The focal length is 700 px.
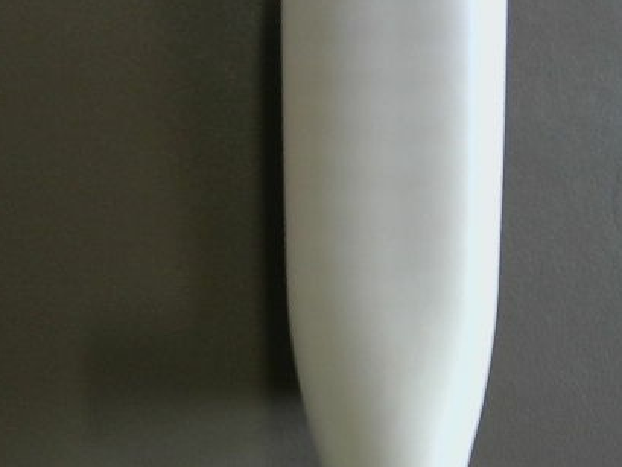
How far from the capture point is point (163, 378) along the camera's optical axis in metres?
0.183

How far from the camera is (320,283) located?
5.02 inches

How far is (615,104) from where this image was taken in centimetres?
17.8

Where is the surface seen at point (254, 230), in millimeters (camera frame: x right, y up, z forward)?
(-14, 1, 181)

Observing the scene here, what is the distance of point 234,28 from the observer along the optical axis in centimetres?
18.0

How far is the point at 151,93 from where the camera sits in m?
0.181

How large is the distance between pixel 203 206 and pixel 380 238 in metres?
0.069

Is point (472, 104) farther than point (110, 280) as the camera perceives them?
No

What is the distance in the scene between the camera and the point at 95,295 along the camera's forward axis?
0.183 m

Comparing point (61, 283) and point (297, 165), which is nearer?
point (297, 165)

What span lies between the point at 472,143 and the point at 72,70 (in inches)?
4.21

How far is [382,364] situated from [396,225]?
0.081 ft

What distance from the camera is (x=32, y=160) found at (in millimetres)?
182

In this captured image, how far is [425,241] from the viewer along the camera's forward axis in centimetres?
12.6

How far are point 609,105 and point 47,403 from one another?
0.537 ft

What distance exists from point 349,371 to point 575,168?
0.301 feet

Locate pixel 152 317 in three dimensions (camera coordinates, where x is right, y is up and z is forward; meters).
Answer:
(-0.041, -0.022, 0.183)

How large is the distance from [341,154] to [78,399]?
104 millimetres

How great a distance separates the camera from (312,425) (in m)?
0.130

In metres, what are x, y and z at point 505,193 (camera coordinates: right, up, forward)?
(0.050, 0.010, 0.179)
